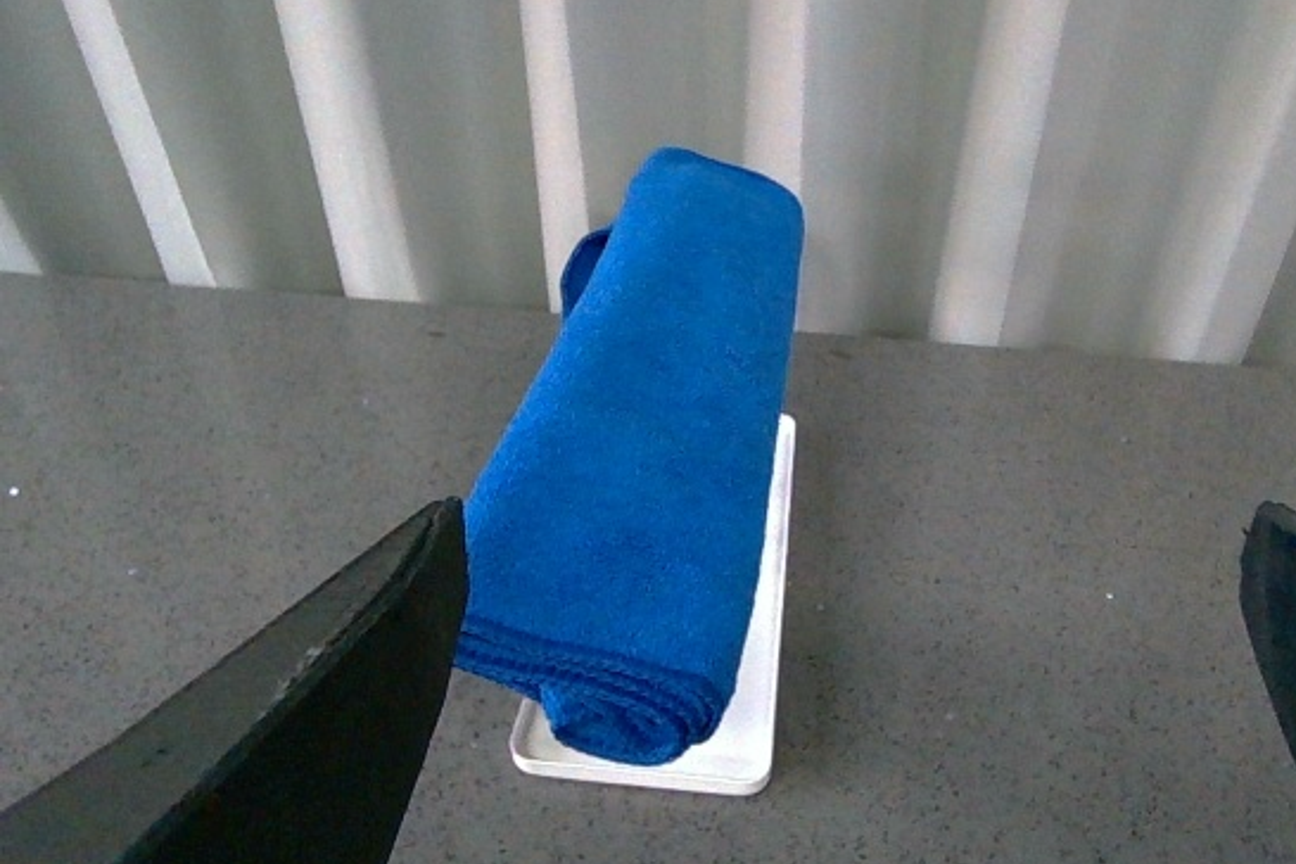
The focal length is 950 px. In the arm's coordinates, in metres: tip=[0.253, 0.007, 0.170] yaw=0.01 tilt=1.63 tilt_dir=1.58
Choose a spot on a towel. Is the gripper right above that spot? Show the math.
Towel: pixel (644, 423)
Where the gripper would land: below the image
Error right in the image: about -0.047 m
Error up in the image: about 0.211 m
Image right, in the arm's axes = (cos(yaw), sin(yaw)) = (cos(0.01), sin(0.01)) = (1.000, 0.010)
Image up, in the arm's axes = (-sin(yaw), cos(yaw)) = (-0.010, 1.000)
Move = error right * image right + error up * image up = -0.047 * (1.000, 0.010) + 0.211 * (-0.010, 1.000) = (-0.049, 0.211) m
New position = tip + move = (0.253, 0.007) + (-0.049, 0.211) = (0.204, 0.218) m
Distance to move = sqrt((-0.049)^2 + 0.211^2) = 0.217 m
Lined up (within 0.02 m)? 0.217 >= 0.02, so no
